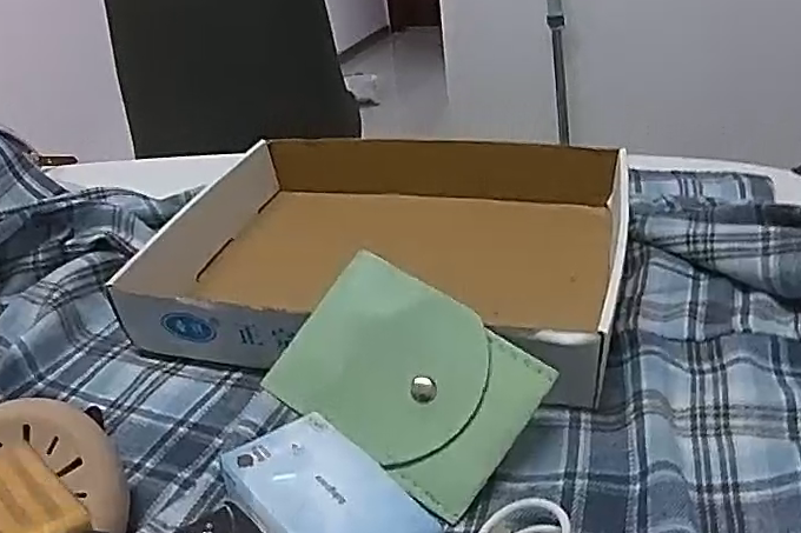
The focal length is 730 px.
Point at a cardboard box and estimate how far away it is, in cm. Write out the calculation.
Location: (518, 232)
Edge pixels: (164, 227), (619, 281)
Apparent size = sqrt((619 - 164)**2 + (281 - 227)**2) = 458 px
Actual size ~ 25.1 cm
Distance = focal length * actual size / apparent size = 730 * 25.1 / 458 = 40.0 cm
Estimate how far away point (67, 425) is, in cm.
25.1
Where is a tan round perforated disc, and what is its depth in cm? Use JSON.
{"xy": [67, 439], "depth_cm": 24.8}
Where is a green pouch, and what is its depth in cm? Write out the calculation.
Location: (401, 365)
Edge pixels: (315, 311), (507, 451)
Apparent size = sqrt((507 - 315)**2 + (451 - 311)**2) = 238 px
Actual size ~ 9.4 cm
Distance = focal length * actual size / apparent size = 730 * 9.4 / 238 = 28.8 cm
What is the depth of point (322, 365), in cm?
28.2
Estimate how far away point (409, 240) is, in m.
0.421
